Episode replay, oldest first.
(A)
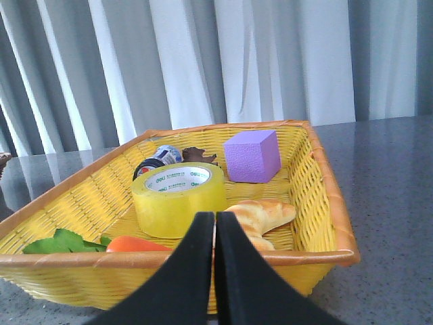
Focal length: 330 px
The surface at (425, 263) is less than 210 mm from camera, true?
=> no
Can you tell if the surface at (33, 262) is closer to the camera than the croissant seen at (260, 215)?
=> yes
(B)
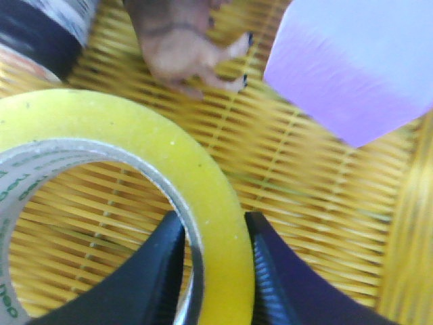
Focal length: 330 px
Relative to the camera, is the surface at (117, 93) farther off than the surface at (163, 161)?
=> yes
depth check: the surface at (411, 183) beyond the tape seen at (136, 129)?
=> yes
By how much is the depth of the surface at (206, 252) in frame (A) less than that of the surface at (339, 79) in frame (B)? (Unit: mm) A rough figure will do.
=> 47 mm
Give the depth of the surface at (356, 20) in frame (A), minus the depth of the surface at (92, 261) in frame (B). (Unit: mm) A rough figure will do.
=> 517 mm
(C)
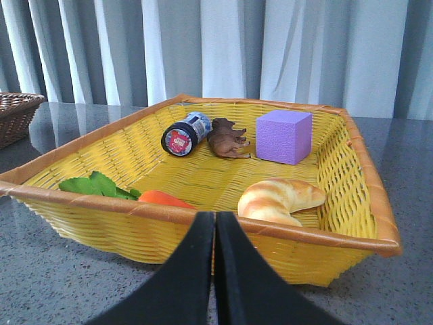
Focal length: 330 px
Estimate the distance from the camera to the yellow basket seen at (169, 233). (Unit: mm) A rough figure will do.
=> about 223 mm
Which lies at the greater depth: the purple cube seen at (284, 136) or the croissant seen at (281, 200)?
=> the purple cube
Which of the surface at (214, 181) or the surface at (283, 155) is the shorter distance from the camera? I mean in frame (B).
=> the surface at (214, 181)
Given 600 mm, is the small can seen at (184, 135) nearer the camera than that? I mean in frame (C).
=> yes
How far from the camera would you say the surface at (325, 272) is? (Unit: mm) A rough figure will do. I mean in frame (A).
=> about 202 mm
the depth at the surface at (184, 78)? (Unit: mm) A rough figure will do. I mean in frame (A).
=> about 743 mm
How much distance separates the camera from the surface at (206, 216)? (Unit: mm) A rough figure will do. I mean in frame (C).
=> about 108 mm
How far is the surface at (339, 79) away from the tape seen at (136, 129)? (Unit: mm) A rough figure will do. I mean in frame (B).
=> about 87 mm
